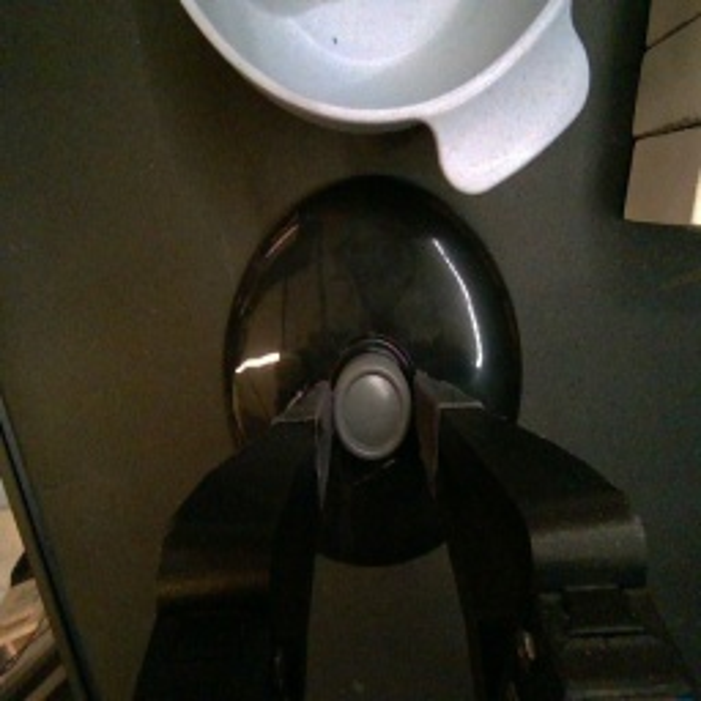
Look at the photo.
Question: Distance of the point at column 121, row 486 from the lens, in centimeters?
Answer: From the viewpoint of this photo, the point at column 121, row 486 is 19.1 centimeters away.

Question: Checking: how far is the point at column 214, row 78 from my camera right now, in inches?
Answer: Relative to the camera, the point at column 214, row 78 sits at a depth of 6.7 inches.

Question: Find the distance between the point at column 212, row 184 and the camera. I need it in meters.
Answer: The point at column 212, row 184 lies at roughly 0.174 meters from the camera.

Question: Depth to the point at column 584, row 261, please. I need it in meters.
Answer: In this image, the depth of the point at column 584, row 261 is roughly 0.172 meters.

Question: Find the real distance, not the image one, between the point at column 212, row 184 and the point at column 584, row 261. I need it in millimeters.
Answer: A string stretched from the point at column 212, row 184 to the point at column 584, row 261 would measure 153 millimeters.

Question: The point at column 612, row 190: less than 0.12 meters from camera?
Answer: nope

